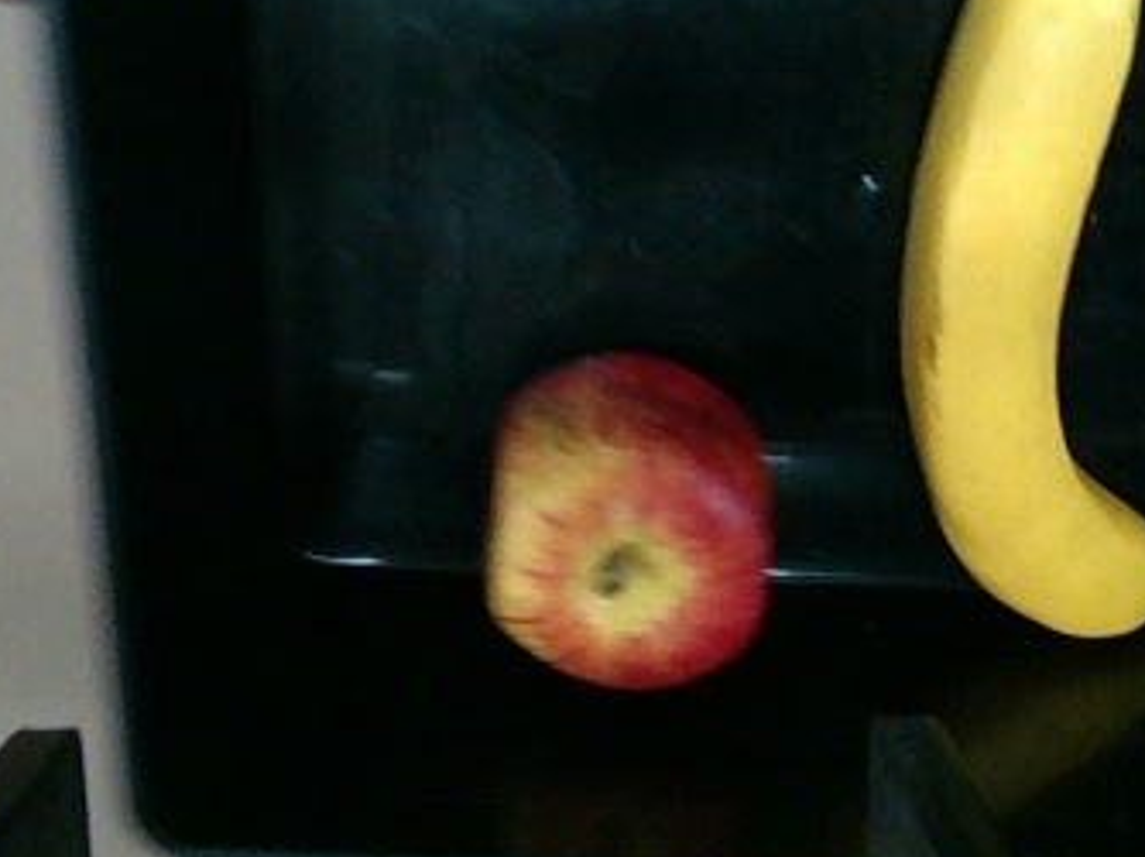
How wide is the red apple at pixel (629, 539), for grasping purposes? 61 millimeters.
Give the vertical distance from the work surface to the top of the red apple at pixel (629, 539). 68 millimeters.
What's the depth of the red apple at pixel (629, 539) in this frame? 288 millimeters.
